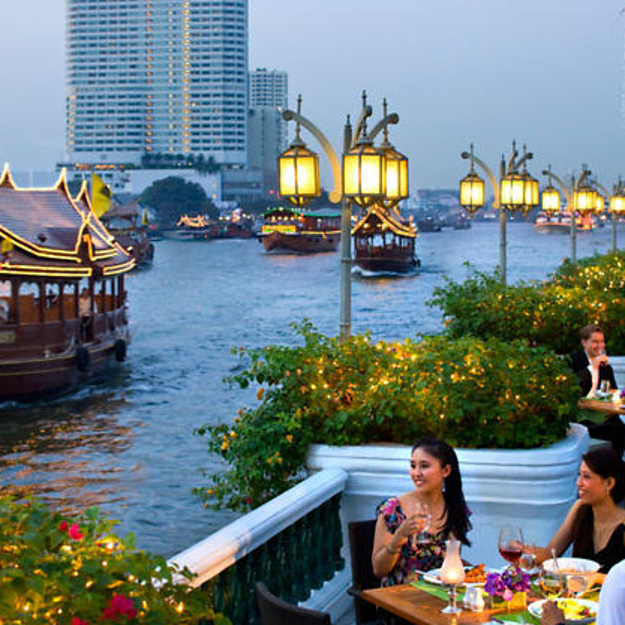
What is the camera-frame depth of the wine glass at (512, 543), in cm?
466.8
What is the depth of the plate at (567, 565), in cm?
491.0
